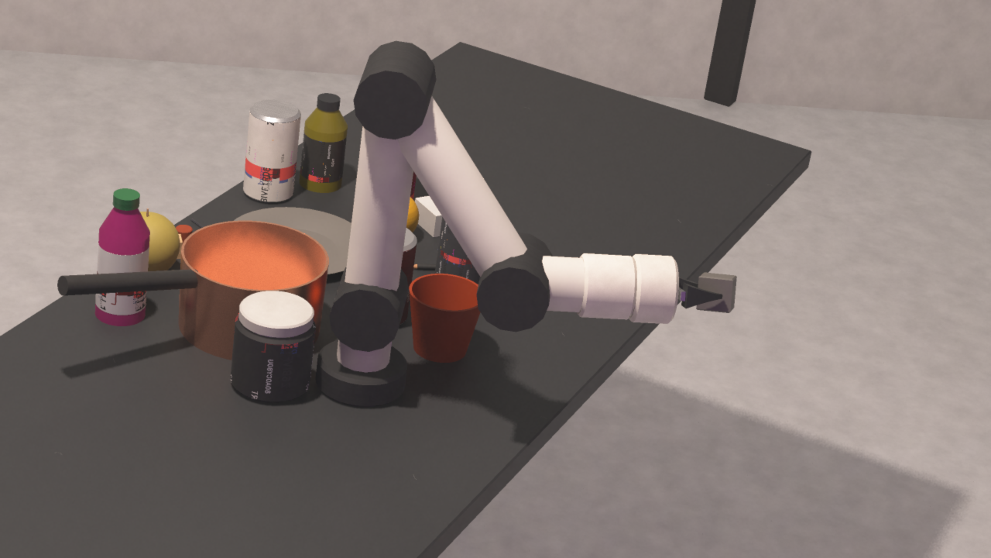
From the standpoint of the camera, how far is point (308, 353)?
2.397m

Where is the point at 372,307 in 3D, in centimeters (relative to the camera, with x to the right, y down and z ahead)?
(-13.4, 3.1, 236.7)

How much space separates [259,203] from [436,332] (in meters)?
0.432

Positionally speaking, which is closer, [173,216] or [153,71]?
[173,216]

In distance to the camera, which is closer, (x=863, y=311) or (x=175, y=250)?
(x=175, y=250)

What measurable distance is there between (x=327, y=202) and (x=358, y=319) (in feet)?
1.654

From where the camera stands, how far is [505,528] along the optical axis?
3.802 metres

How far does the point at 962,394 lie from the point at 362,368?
2.298 metres

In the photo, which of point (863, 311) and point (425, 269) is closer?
point (425, 269)

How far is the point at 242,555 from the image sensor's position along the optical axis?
215.2 centimetres

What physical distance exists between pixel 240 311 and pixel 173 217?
7.624 ft

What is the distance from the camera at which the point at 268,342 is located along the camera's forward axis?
236.3 centimetres

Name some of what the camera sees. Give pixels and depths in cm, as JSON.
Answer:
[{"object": "cup", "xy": [443, 316], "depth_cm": 248.8}]

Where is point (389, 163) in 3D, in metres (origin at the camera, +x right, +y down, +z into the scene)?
(-0.112, -0.122, 2.300)

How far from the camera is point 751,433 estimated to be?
13.741 ft

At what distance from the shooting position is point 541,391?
2.502 metres

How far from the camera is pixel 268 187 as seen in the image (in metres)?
2.814

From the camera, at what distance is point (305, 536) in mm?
2193
